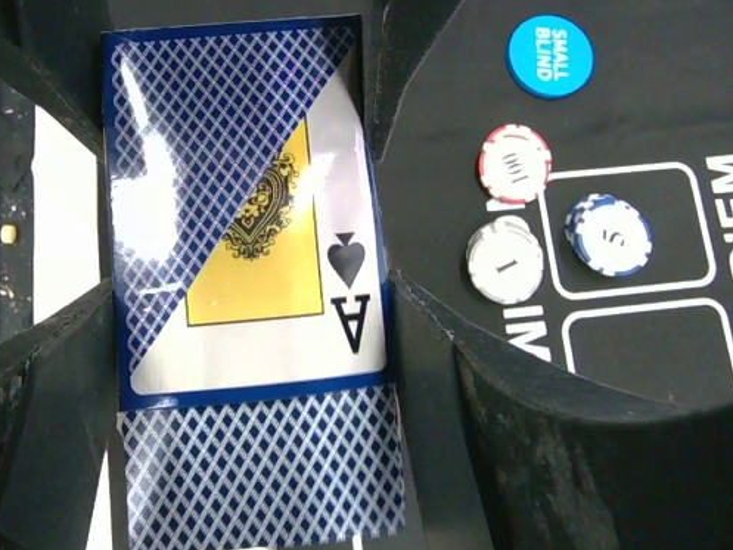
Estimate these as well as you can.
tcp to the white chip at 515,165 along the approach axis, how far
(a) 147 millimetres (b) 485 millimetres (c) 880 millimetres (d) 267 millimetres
a
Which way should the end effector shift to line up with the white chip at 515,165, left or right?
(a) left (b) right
b
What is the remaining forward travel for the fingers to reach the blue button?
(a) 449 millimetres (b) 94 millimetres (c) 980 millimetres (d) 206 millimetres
d
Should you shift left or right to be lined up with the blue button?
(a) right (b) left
a
